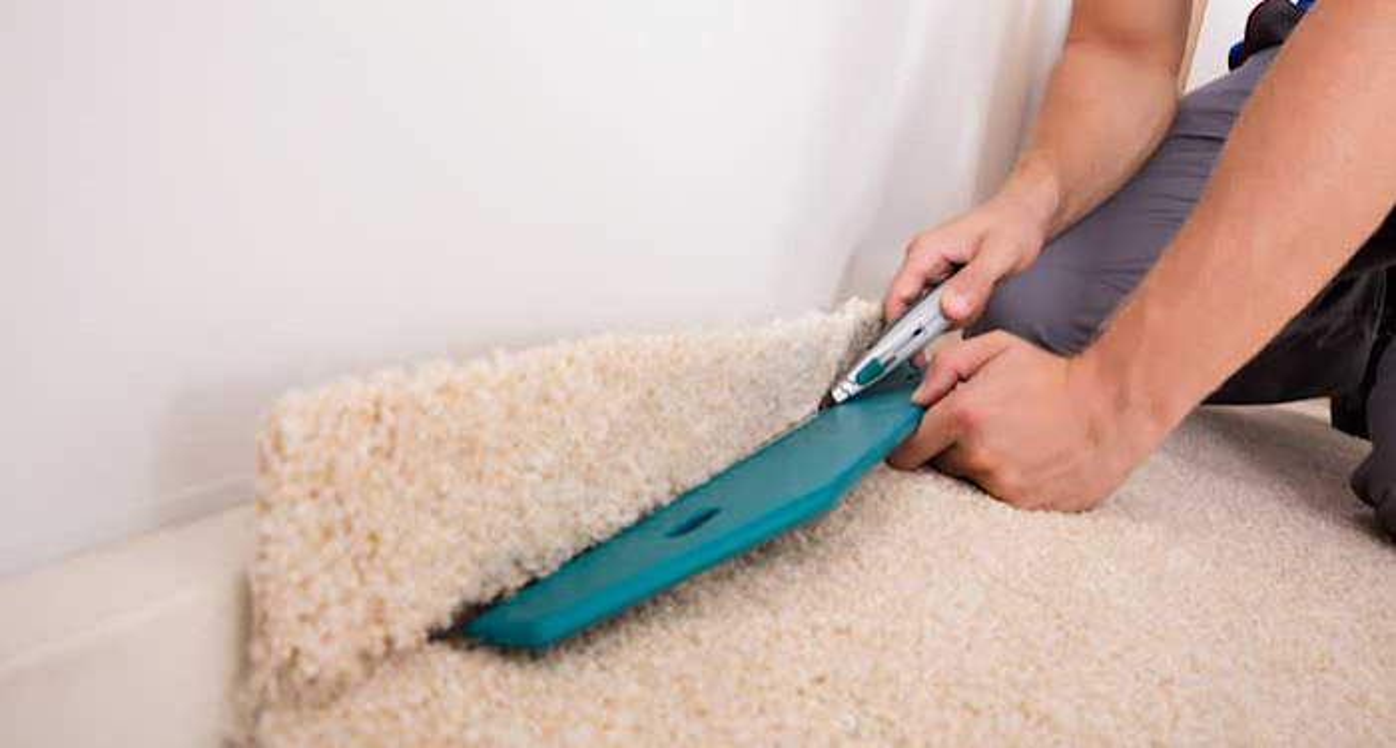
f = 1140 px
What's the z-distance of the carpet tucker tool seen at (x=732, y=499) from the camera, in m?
0.544 m
